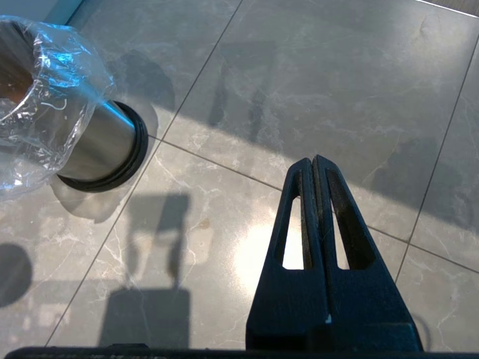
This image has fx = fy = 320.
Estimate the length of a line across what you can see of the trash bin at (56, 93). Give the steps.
Real span ≈ 24.8 cm
Edge pixels: (56, 25), (56, 174)
Span in pixels = 174 − 25 = 149 px
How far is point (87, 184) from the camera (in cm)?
68.9
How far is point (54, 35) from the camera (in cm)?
50.1
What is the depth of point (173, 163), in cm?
71.2
